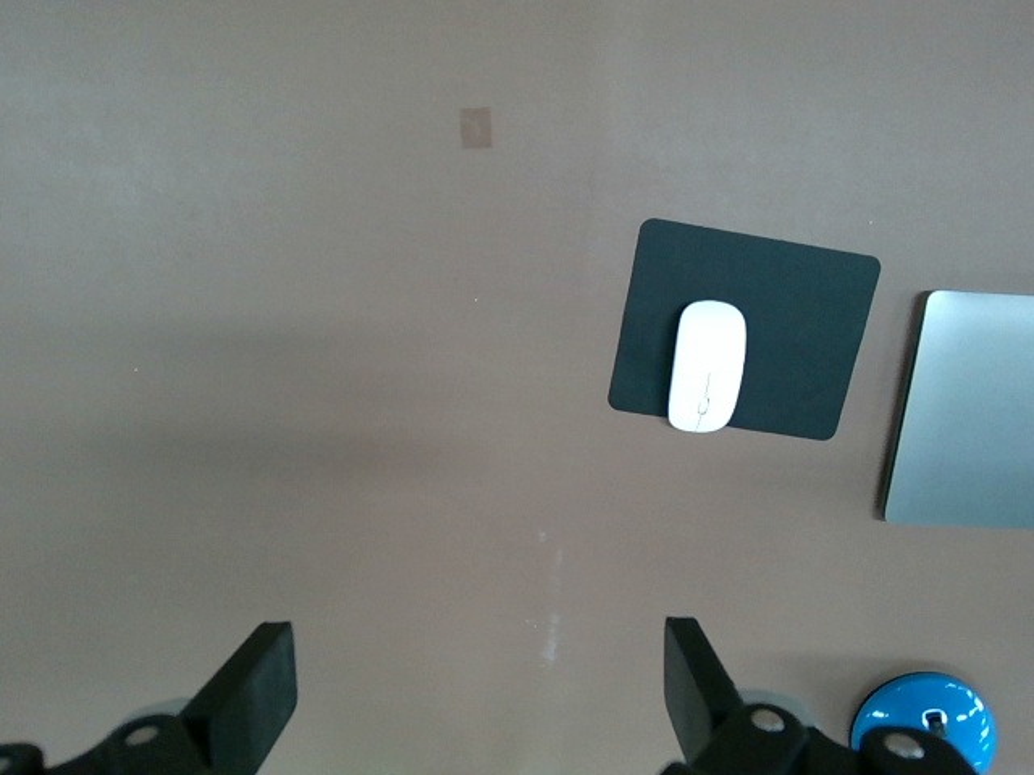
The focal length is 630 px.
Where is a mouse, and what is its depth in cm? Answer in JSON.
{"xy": [708, 362], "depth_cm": 51.6}
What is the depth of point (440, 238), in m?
0.505
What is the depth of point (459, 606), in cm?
58.1
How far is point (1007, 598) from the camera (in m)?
0.595
